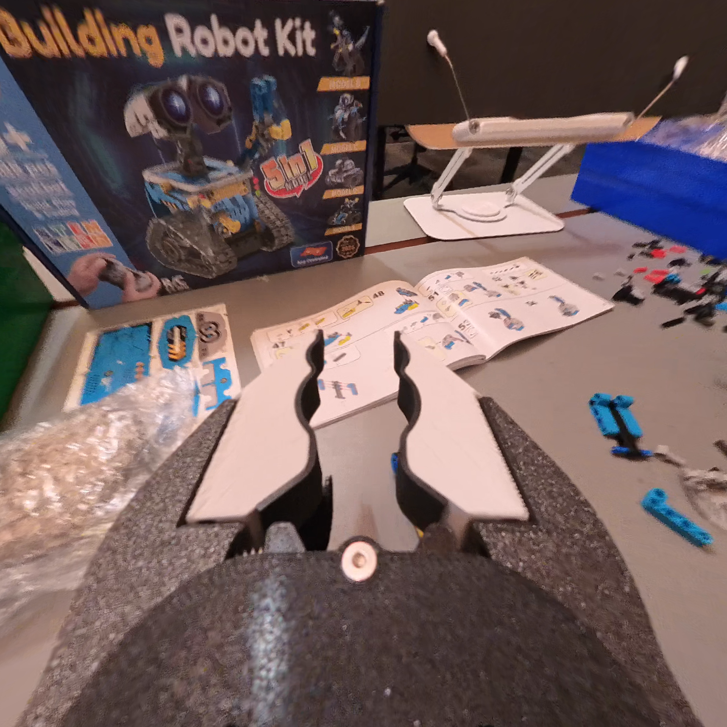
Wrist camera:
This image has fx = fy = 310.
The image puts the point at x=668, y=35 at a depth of 338 millimeters.
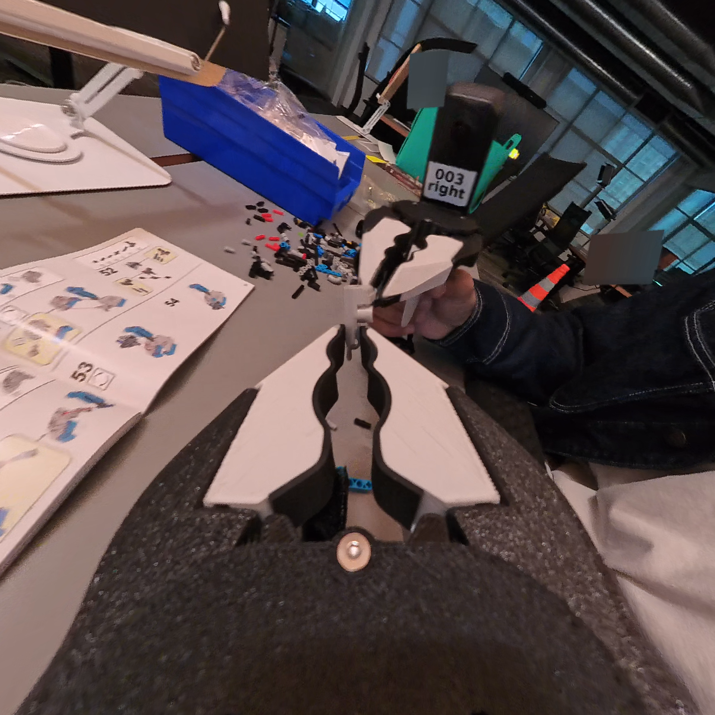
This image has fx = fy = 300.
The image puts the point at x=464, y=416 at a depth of 85 millimeters.
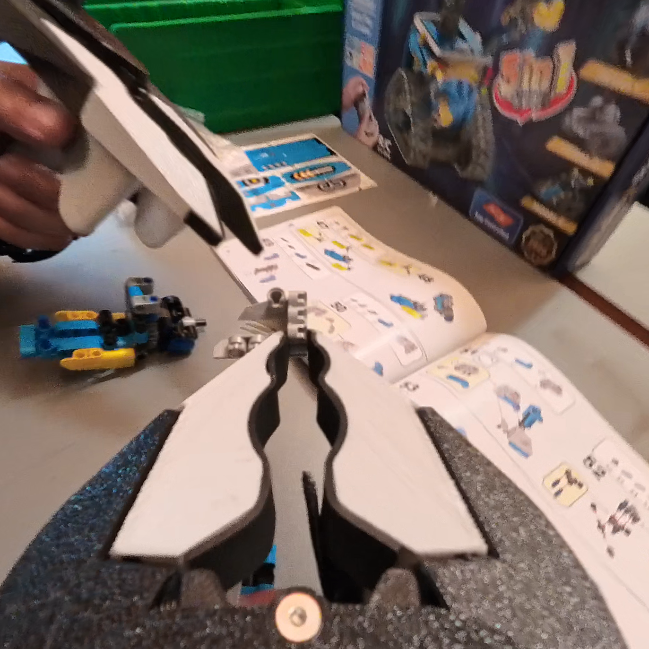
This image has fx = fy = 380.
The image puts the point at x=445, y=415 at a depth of 214 millimeters.
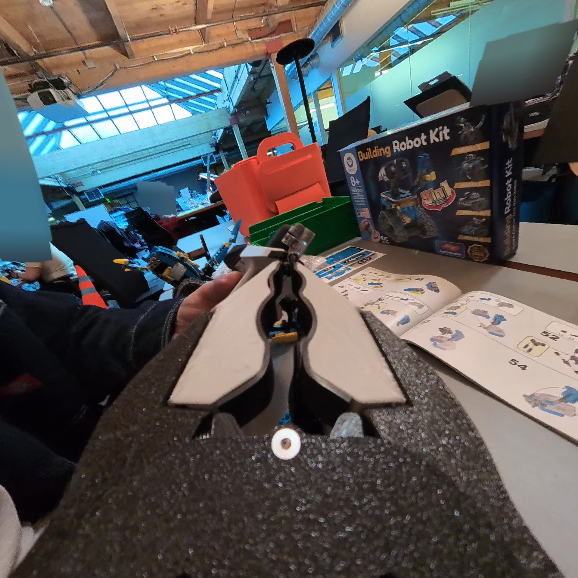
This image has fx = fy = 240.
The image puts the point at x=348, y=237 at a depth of 674 millimeters.
